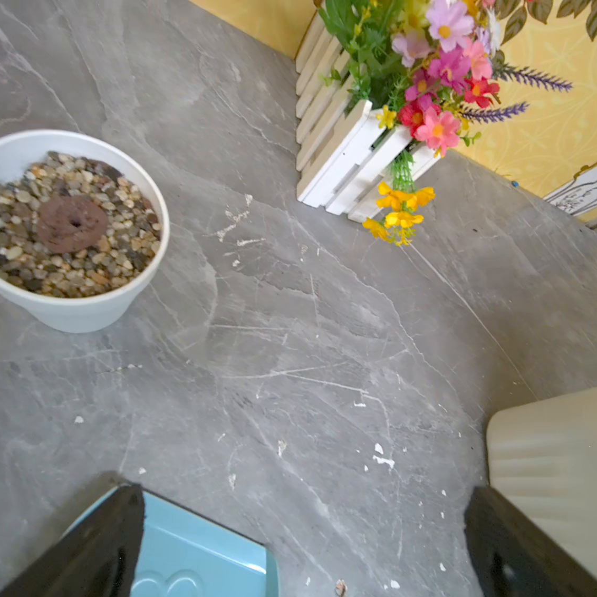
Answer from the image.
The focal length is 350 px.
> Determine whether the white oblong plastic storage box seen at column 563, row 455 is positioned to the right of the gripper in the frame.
yes
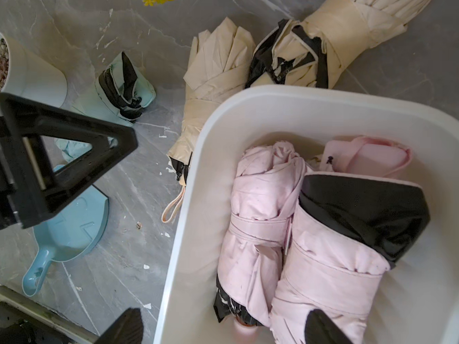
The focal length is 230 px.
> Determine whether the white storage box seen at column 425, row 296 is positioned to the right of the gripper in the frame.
yes
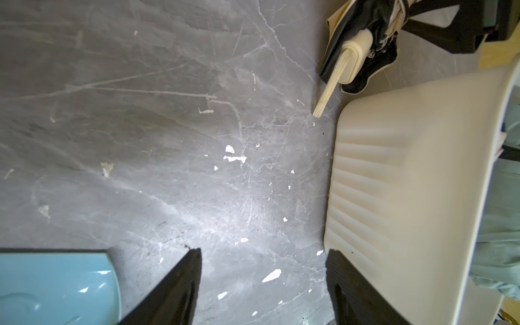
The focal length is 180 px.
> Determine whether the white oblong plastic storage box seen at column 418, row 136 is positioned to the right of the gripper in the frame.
yes
